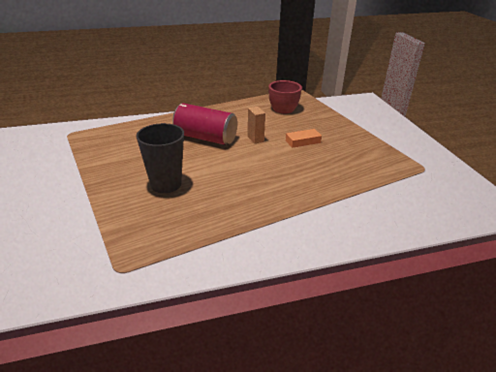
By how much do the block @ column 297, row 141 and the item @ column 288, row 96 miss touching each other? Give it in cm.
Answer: About 10.7 centimeters.
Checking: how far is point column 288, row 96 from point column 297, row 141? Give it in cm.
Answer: About 14.8 centimeters.
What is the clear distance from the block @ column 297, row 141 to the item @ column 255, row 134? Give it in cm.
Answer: About 4.6 centimeters.
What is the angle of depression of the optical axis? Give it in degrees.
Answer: About 35 deg.
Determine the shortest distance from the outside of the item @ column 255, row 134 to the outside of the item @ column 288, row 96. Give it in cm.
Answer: About 10.9 centimeters.
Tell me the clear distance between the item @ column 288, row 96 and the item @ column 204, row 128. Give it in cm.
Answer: About 14.1 centimeters.
